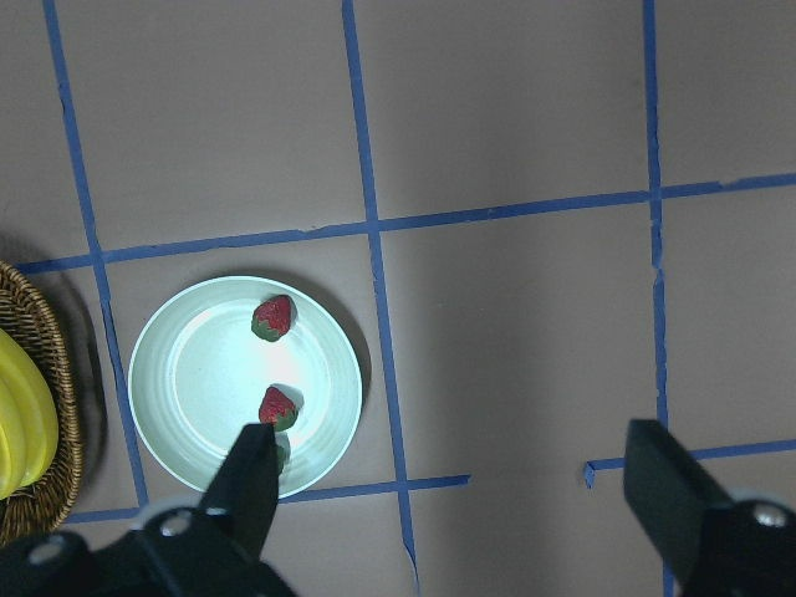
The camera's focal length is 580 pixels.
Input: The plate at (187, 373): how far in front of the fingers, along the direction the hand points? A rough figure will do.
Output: 327 mm
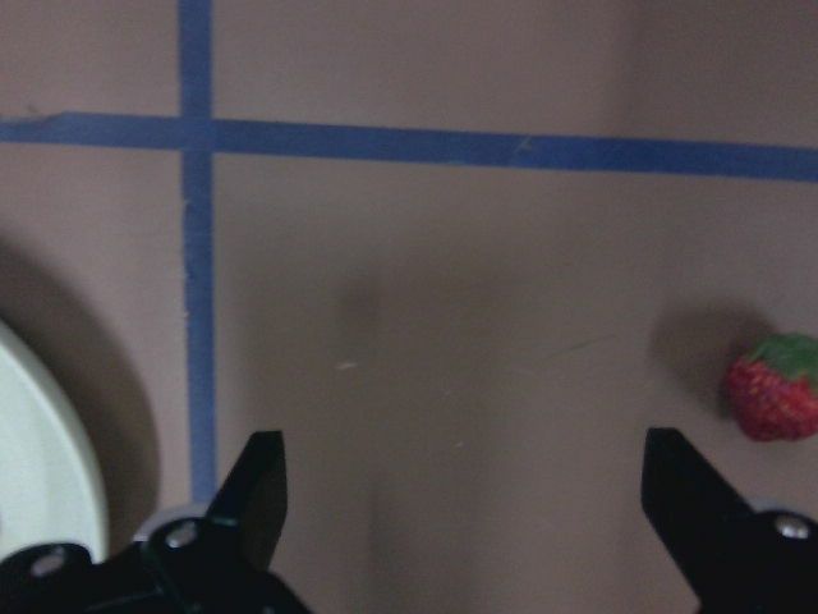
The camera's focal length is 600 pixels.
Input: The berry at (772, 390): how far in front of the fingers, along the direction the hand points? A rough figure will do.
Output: 23 mm
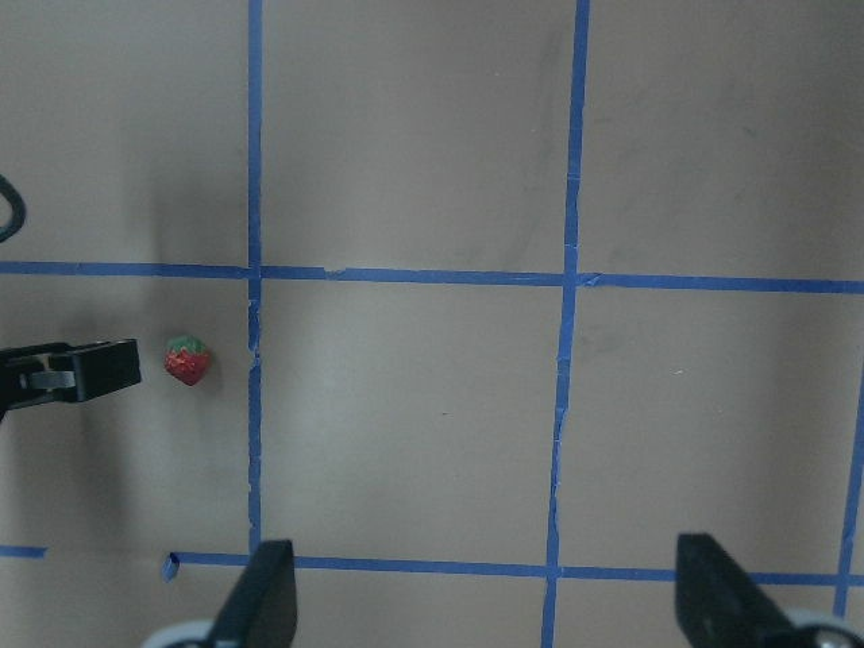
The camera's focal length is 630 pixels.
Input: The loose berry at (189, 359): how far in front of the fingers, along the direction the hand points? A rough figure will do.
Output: 304 mm
